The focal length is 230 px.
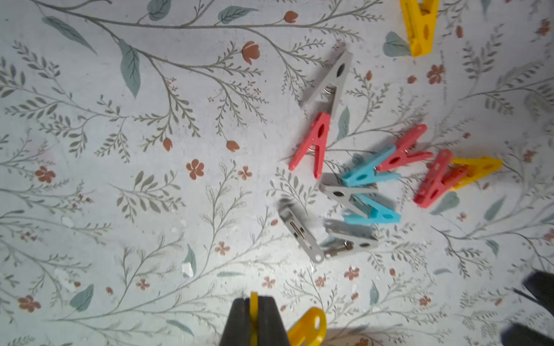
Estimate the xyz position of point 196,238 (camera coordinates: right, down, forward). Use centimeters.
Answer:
(-7.9, 6.0, 21.3)

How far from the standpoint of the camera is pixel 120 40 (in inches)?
6.70

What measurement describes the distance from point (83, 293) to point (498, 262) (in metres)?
0.456

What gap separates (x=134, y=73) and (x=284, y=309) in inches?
10.17

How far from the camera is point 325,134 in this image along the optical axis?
204 millimetres

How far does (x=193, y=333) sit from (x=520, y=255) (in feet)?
1.279

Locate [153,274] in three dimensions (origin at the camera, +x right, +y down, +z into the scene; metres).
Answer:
(-0.122, 0.094, 0.211)

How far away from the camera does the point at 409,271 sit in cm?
26.8

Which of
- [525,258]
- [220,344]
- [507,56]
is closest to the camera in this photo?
[220,344]

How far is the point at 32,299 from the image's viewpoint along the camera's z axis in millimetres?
190

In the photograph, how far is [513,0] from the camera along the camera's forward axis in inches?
8.85

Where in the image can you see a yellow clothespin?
[305,332]

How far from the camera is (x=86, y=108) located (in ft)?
0.570

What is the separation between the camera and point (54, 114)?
0.556 ft

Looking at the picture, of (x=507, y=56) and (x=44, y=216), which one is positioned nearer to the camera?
(x=44, y=216)

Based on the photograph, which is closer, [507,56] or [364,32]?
[364,32]

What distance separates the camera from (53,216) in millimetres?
183

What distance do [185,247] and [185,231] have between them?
0.016m
